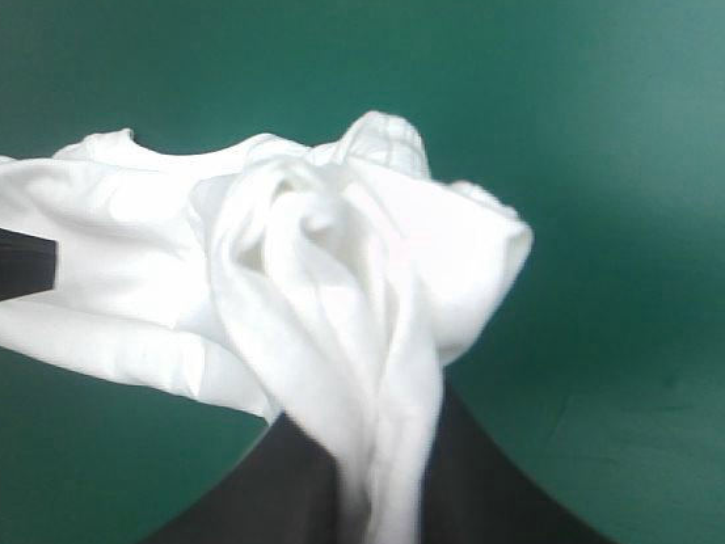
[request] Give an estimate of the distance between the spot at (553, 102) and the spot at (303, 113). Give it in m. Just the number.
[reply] 0.116
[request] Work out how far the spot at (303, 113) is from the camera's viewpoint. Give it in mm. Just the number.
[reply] 296
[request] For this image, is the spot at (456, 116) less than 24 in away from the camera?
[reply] yes
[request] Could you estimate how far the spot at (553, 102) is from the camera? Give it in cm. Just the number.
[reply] 23.4
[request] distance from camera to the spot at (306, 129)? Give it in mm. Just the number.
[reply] 296
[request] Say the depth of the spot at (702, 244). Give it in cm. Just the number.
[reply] 21.3
